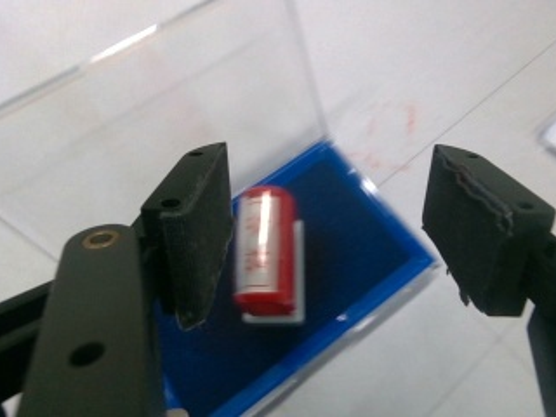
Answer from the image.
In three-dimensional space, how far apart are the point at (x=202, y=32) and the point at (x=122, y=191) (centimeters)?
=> About 12.3 cm apart.
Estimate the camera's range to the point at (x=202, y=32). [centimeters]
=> Somewhere near 25.7 cm.
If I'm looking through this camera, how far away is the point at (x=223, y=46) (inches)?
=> Around 9.8 in.
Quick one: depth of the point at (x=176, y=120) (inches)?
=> Maybe 9.0 in.
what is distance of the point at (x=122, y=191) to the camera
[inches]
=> Roughly 8.4 in from the viewpoint.
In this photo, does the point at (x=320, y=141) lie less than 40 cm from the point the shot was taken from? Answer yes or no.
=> Yes
